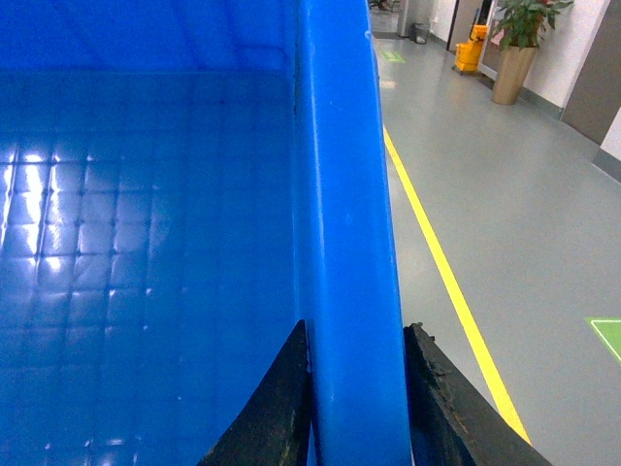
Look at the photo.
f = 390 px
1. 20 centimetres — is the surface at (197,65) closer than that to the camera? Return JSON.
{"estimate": false}
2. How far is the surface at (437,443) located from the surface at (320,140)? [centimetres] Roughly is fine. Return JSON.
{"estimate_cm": 6}
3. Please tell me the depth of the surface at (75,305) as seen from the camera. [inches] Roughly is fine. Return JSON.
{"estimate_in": 9}
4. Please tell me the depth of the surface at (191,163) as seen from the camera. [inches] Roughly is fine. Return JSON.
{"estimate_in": 10}
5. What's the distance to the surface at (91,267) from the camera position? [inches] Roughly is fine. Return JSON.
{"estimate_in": 9}
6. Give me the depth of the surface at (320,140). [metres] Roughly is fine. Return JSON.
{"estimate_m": 0.08}
